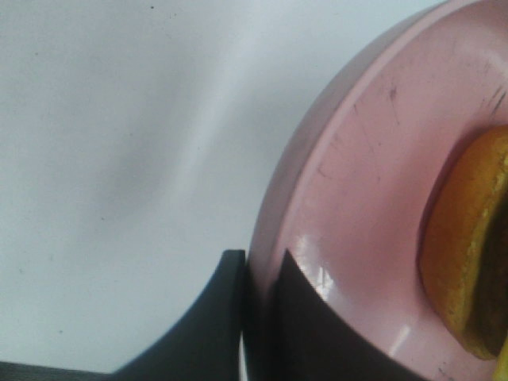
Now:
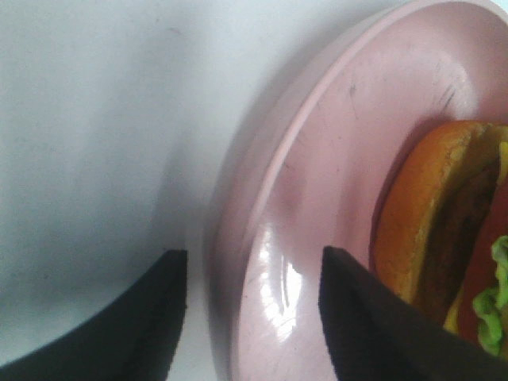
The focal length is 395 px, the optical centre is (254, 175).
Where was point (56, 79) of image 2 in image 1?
[111, 38]
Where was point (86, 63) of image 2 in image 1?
[125, 37]
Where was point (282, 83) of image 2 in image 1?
[217, 87]
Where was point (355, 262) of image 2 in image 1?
on the gripper
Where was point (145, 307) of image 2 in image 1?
on the gripper
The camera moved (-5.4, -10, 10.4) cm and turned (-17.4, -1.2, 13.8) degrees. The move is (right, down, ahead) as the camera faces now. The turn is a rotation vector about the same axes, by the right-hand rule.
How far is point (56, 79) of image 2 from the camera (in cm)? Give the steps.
Same point in image 1: (111, 38)
Lens distortion: small
Without the rotation = (111, 38) rotated by (17.4, 1.2, -13.8) degrees = (50, -67)
Shift in y = -67 − 79 = -146 px
Pixels from centre = -67 − 175 = -242 px
Depth = (focal length × move down − pixels from centre × move ahead) ÷ shift = (395 × (-10) − (-242) × 10.4) ÷ (-146) = (-3950 − (-2516.8)) ÷ (-146) = -1433.2 ÷ (-146) = 9.8 cm
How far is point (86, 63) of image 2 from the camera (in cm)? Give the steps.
Same point in image 1: (125, 37)
Lens distortion: small
Without the rotation = (125, 37) rotated by (17.4, 1.2, -13.8) degrees = (65, -73)
Shift in y = -73 − 63 = -136 px
Pixels from centre = -73 − 175 = -248 px
Depth = (focal length × move down − pixels from centre × move ahead) ÷ shift = (395 × (-10) − (-248) × 10.4) ÷ (-136) = (-3950 − (-2579.2)) ÷ (-136) = -1370.8 ÷ (-136) = 10.1 cm
